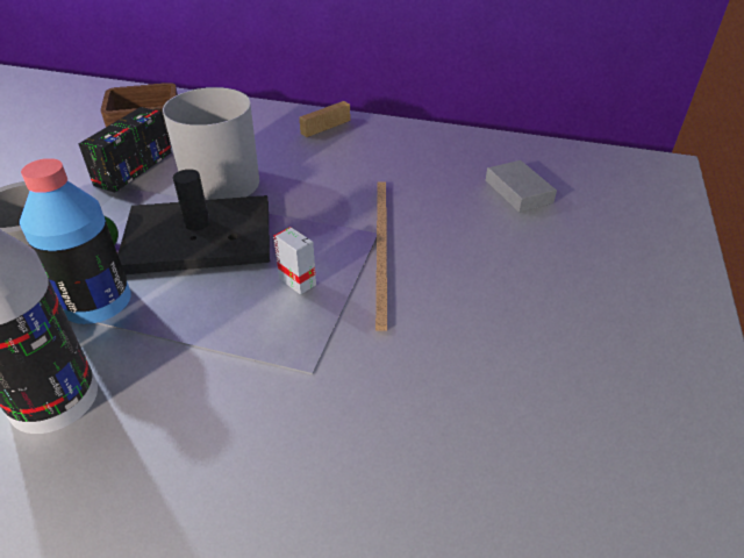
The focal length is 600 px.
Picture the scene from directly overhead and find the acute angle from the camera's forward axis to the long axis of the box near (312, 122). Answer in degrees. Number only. 49
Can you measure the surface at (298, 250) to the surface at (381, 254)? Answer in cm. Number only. 10.7
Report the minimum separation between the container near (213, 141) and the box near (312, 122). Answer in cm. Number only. 10.4
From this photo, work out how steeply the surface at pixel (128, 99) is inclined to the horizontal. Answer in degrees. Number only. 90
